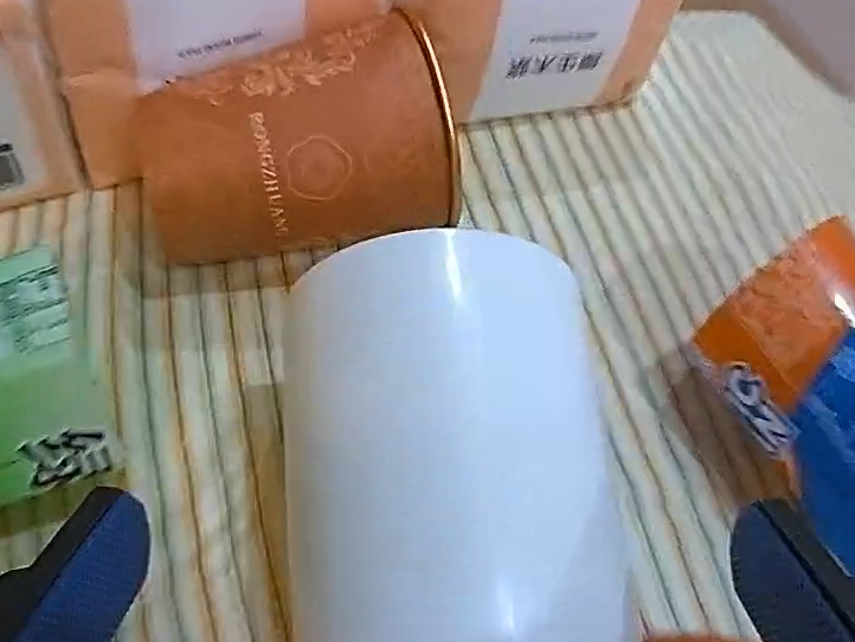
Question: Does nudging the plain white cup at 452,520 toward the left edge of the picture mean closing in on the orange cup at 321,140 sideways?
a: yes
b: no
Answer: a

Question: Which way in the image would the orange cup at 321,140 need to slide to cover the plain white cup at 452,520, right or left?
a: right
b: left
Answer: a

